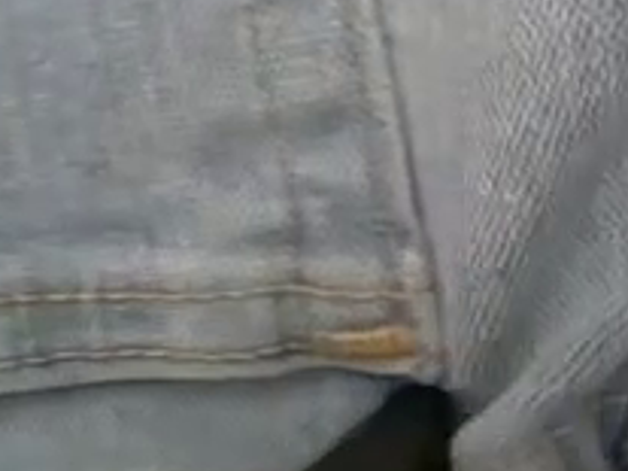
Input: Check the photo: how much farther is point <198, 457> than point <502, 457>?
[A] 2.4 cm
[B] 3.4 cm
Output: [A] 2.4 cm
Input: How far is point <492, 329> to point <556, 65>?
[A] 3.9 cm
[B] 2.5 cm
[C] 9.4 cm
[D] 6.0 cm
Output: [B] 2.5 cm
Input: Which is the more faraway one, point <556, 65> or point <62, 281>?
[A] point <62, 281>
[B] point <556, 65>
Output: [A] point <62, 281>
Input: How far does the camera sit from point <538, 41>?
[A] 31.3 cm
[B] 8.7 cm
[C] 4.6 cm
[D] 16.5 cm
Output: [B] 8.7 cm
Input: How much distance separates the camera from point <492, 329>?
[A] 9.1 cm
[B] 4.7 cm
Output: [A] 9.1 cm
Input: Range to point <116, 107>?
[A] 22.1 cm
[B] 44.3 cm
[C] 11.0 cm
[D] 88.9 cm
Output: [C] 11.0 cm
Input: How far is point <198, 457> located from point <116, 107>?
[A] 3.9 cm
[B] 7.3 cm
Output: [A] 3.9 cm
